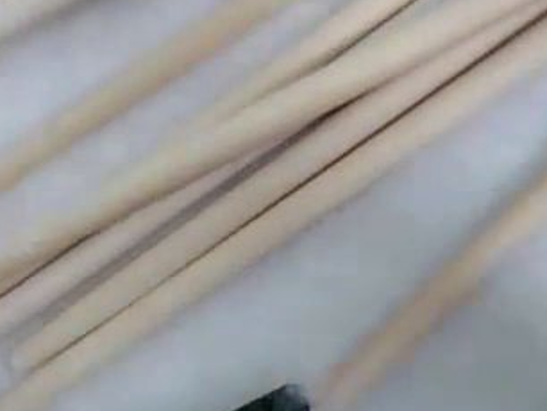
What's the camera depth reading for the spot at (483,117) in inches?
5.7
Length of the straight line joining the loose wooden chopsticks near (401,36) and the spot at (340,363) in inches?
2.4
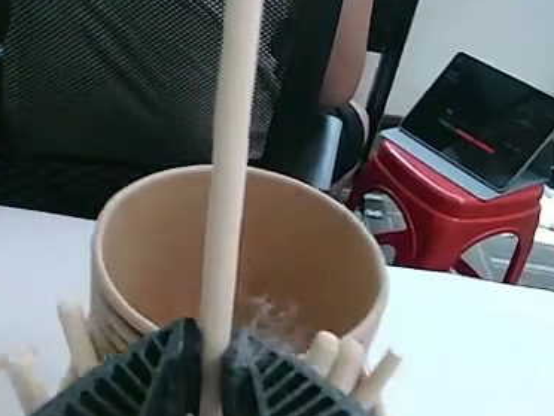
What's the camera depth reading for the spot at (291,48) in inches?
21.7
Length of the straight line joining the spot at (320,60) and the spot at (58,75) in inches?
9.5
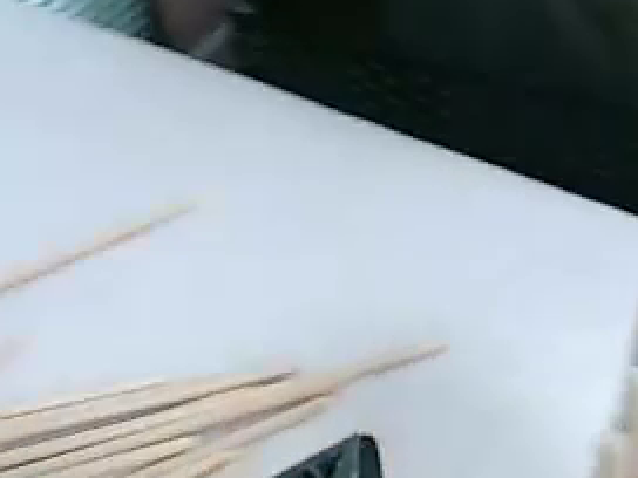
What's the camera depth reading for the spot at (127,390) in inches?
16.1
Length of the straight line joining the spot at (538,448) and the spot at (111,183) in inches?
8.8
